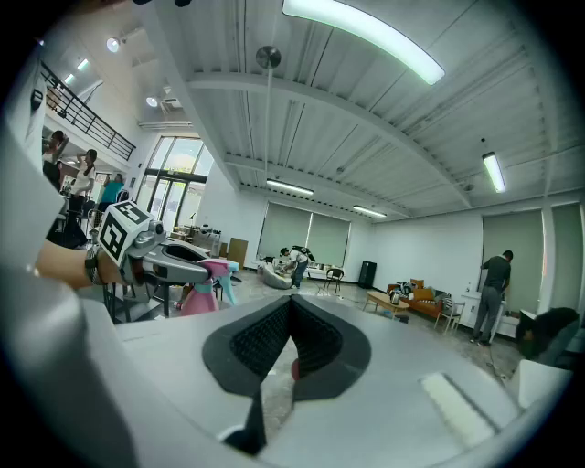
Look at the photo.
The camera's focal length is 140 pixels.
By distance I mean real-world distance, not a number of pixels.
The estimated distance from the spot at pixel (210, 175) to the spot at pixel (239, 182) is 1.30m.
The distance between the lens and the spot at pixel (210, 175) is 4.50m.
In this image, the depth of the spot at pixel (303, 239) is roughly 5.17m.
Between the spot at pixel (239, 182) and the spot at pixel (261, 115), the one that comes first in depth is the spot at pixel (261, 115).
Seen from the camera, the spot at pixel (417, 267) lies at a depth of 3.23m.
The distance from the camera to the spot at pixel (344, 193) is 3.22m.
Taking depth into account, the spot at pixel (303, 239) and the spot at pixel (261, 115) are 4.16m apart.
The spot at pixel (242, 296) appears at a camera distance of 2.56m.
